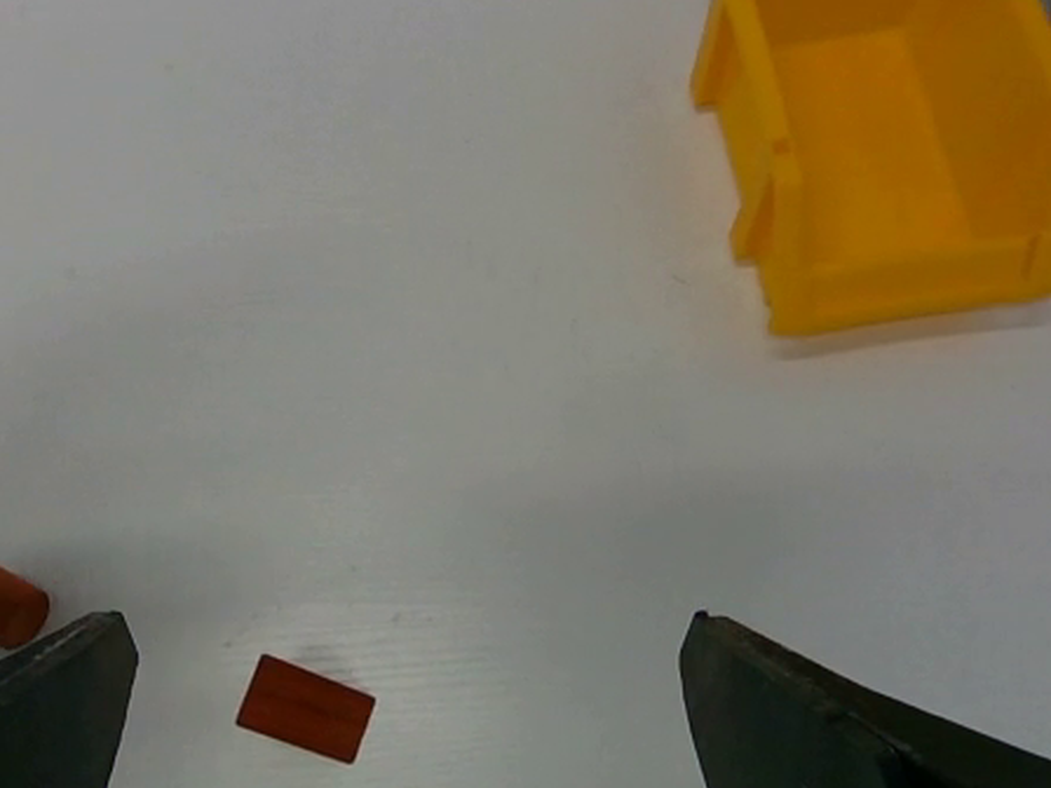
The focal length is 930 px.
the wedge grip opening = 2.9 cm
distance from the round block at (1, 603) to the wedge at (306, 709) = 14.0 cm
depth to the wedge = 36.8 cm
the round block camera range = 39.2 cm
